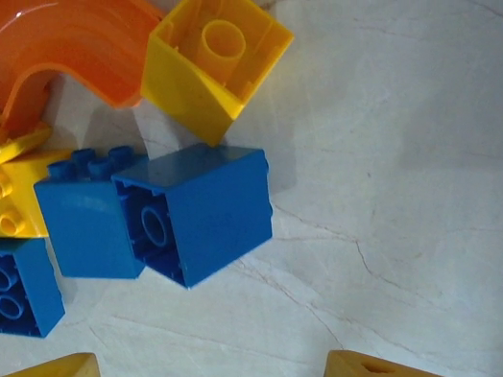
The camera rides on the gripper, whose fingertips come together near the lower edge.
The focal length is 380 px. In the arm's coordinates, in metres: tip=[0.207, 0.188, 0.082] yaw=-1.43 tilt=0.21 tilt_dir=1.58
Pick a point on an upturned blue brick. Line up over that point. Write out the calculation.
Upturned blue brick: at (200, 214)
Going straight down, the gripper lands at: (244, 243)
Gap right in the image ≈ -0.010 m
Gap up in the image ≈ 0.027 m
Image right, in the arm's axes = (cos(yaw), sin(yaw)) = (cos(-1.43), sin(-1.43)) = (0.140, -0.990)
Image up, in the arm's axes = (-sin(yaw), cos(yaw)) = (0.990, 0.140)
Move = gap right * image right + gap up * image up = -0.010 * (0.140, -0.990) + 0.027 * (0.990, 0.140) = (0.025, 0.014) m
Goal = tip + move = (0.207, 0.188) + (0.025, 0.014) = (0.232, 0.202) m
Length of the move = sqrt(0.025^2 + 0.014^2) = 0.029 m
Lined up before the move (within 0.02 m)? 0.029 >= 0.02, so no
